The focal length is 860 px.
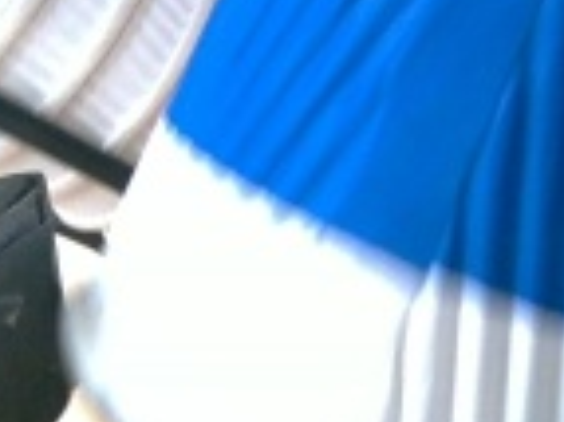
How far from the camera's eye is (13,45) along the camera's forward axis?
161 mm

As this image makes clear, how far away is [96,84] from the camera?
17.0cm

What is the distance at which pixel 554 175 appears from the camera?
2.58 inches

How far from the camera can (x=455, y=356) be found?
0.223 ft

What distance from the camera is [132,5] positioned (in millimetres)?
169
